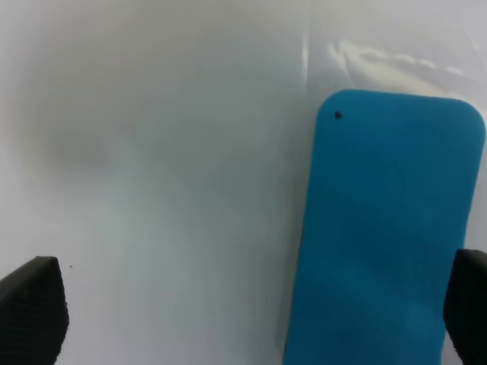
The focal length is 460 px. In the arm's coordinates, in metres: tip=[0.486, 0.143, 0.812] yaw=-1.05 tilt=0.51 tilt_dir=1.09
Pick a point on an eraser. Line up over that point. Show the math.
Eraser: at (389, 228)
Where the gripper would land: (282, 272)
Error right in the picture ≈ 0.034 m
Error up in the picture ≈ 0.017 m
Picture right, in the arm's axes = (cos(yaw), sin(yaw)) = (cos(-1.05), sin(-1.05)) = (0.498, -0.867)
Picture up, in the arm's axes = (-sin(yaw), cos(yaw)) = (0.867, 0.498)
Move = error right × picture right + error up × picture up = 0.034 × (0.498, -0.867) + 0.017 × (0.867, 0.498) = (0.032, -0.021) m
New position = tip + move = (0.486, 0.143) + (0.032, -0.021) = (0.518, 0.122) m
Distance to move = √(0.032² + (-0.021)²) = 0.038 m
Already lined up (within 0.02 m)? 0.038 ≥ 0.02, so no
